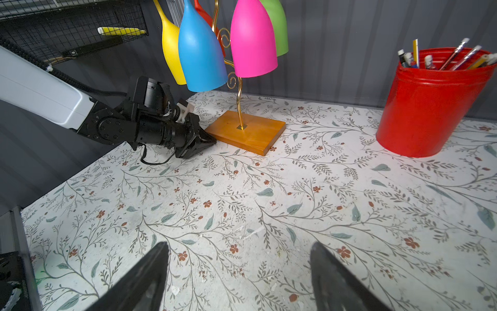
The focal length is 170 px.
**From where the fingers are now, what move reaches the red pencil cup? Give all three directions. Use cm. Digits only. Use signs: + is left and up and forward.**
(-30.7, 3.5, 21.5)

